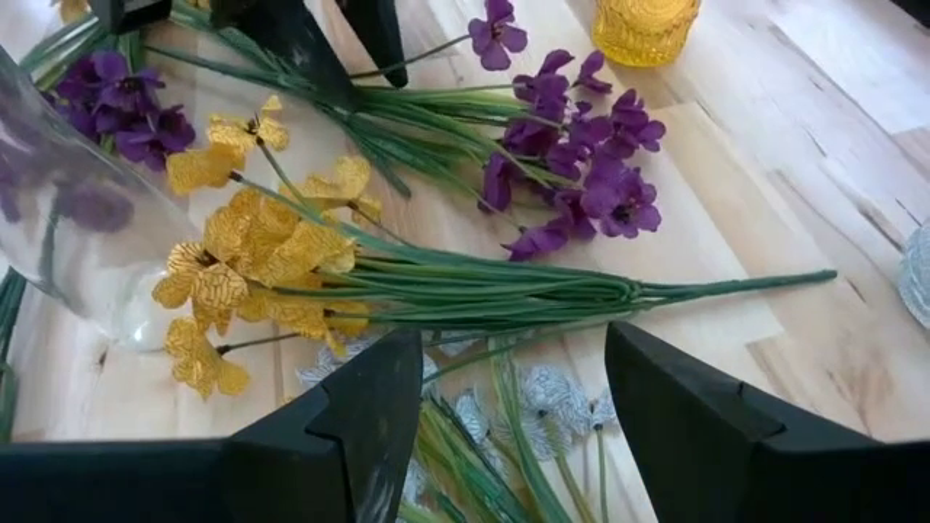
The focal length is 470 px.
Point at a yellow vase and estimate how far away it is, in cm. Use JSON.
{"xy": [641, 26], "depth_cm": 29.5}
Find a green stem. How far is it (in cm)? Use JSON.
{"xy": [454, 42], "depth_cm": 31.0}
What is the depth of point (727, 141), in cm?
27.9
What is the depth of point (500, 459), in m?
0.18
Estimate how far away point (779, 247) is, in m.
0.24
